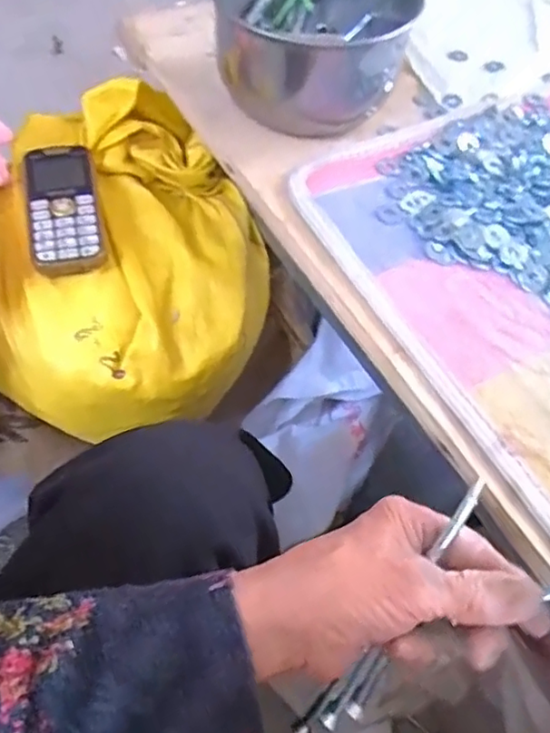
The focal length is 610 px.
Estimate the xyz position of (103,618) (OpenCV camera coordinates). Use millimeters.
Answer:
(-80, 116, 281)

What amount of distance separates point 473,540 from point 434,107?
0.412 m

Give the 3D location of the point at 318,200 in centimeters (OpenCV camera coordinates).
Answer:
(3.3, -12.7, 46.1)

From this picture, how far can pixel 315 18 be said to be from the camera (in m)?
0.546

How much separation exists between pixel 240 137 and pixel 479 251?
220mm

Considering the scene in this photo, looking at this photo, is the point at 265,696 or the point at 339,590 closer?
the point at 339,590

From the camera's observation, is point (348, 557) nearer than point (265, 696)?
Yes

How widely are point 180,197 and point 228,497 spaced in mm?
330

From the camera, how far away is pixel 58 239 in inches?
18.99

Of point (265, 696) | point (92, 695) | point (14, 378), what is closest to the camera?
point (92, 695)

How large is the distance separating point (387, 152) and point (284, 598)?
14.55 inches

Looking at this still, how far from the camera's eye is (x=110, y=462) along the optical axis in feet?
1.191

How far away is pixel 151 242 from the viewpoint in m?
0.533

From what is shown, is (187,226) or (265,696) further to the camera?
(265,696)

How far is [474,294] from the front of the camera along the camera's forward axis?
425 millimetres

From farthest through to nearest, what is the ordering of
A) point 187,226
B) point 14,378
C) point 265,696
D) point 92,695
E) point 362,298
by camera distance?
point 265,696, point 187,226, point 14,378, point 362,298, point 92,695

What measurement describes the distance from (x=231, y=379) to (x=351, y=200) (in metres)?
0.185

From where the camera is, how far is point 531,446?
357 millimetres

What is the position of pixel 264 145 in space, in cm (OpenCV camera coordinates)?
(-0.9, -18.6, 50.8)

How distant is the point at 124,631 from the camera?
0.273 metres

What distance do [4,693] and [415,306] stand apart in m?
0.321

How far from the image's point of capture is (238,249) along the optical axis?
0.539 meters

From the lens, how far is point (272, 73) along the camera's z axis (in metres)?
0.497
